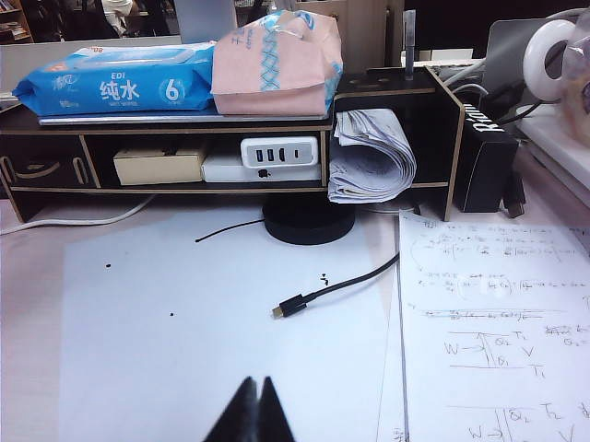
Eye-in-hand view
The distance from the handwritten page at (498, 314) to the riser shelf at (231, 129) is 0.281 m.
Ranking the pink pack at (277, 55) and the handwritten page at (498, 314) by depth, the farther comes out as the pink pack.
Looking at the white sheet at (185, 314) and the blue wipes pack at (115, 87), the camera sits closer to the white sheet.
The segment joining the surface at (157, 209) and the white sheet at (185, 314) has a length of 0.198 m.
